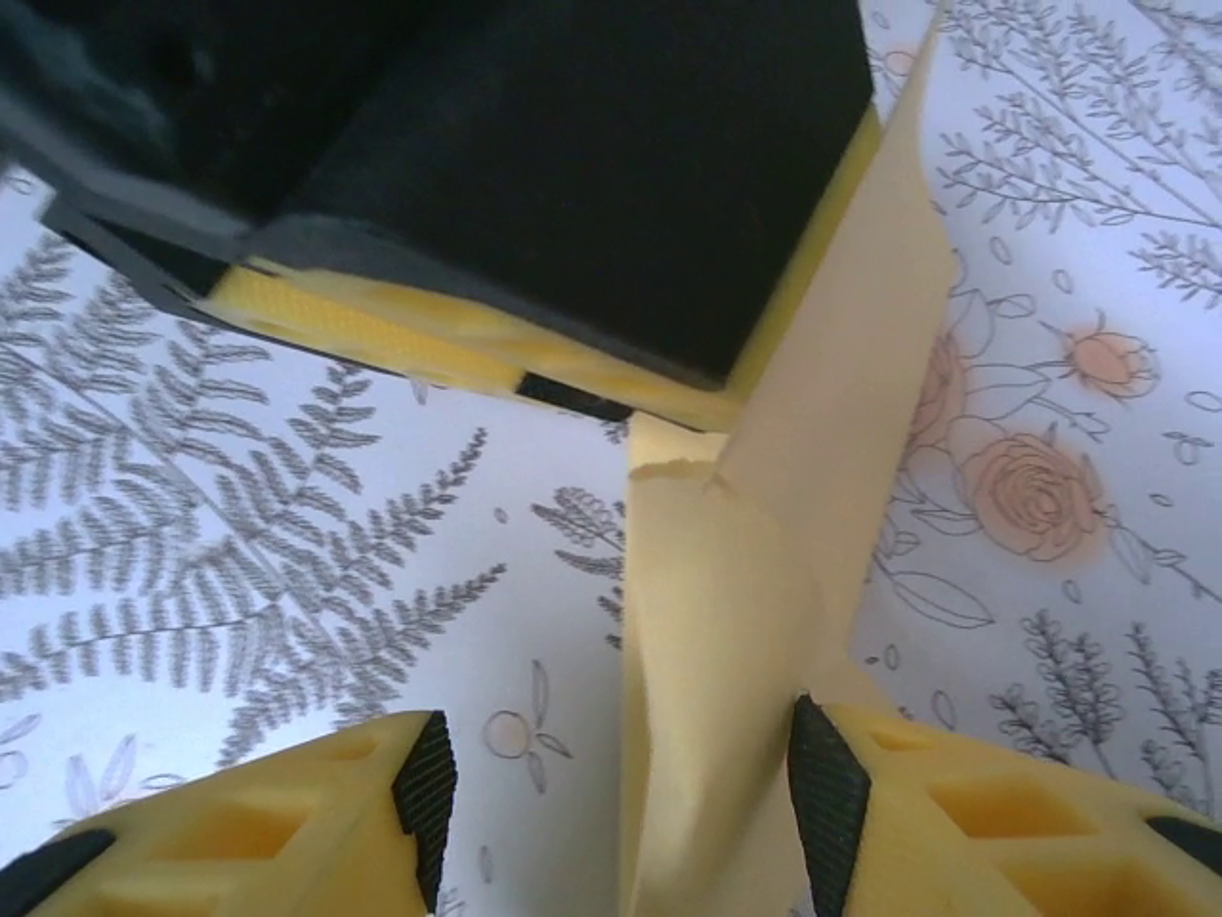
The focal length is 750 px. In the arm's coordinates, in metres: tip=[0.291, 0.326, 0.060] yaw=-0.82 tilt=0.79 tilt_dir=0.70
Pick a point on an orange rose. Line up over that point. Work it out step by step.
Orange rose: pixel (944, 390)
Going straight down, the gripper lands at: (611, 739)
Offset right in the picture ~ 0.073 m
Offset up in the picture ~ 0.070 m
Picture right, in the arm's axes = (cos(yaw), sin(yaw)) = (cos(-0.82), sin(-0.82)) = (0.682, -0.731)
Picture up, in the arm's axes = (-sin(yaw), cos(yaw)) = (0.731, 0.682)
Move = offset right * picture right + offset up * picture up = 0.073 * (0.682, -0.731) + 0.070 * (0.731, 0.682) = (0.101, -0.006) m
Goal = tip + move = (0.291, 0.326) + (0.101, -0.006) = (0.392, 0.320) m
Distance to move = sqrt(0.101**2 + (-0.006)**2) = 0.101 m
Already lined up (within 0.02 m)? 0.101 >= 0.02, so no
